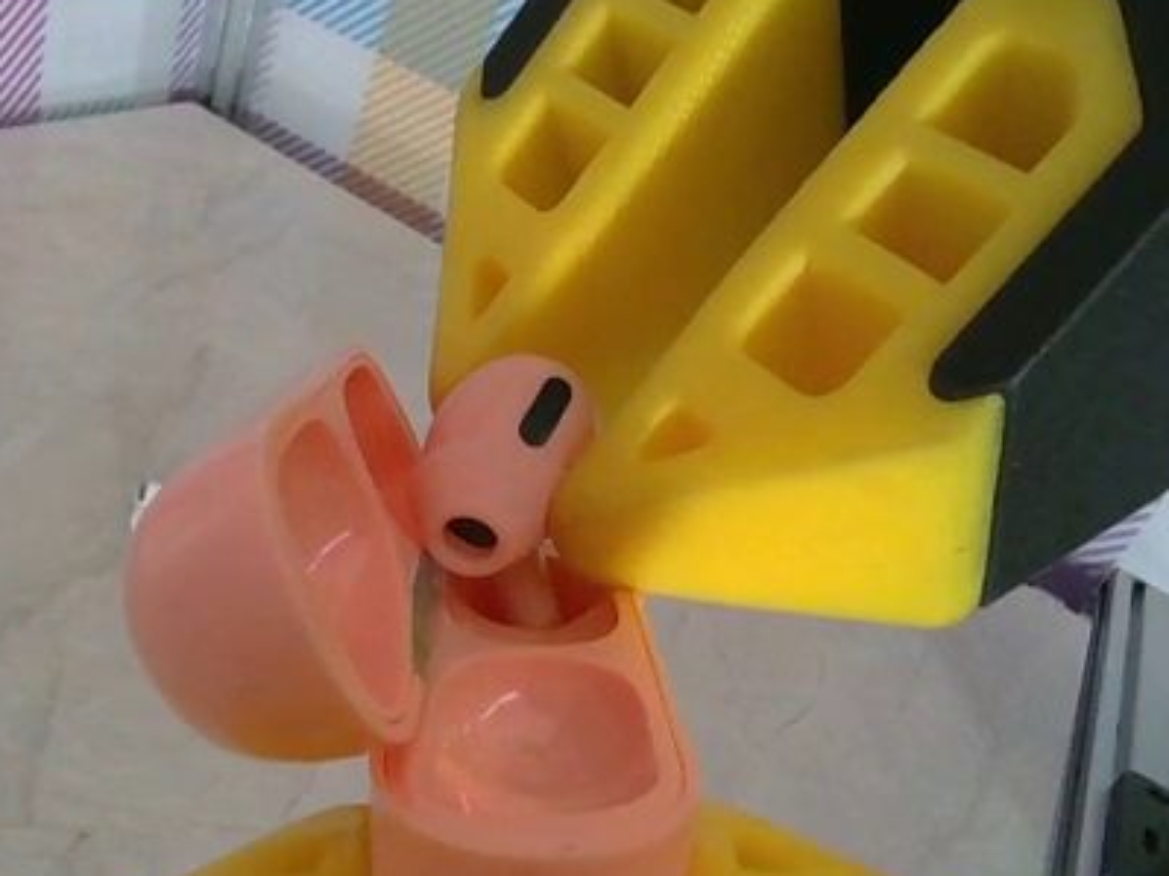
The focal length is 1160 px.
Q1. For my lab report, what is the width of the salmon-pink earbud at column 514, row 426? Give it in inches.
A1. around 0.5 in

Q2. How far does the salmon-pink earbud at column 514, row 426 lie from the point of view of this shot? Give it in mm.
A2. around 101 mm

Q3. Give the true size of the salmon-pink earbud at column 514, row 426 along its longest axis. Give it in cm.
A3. around 2.1 cm

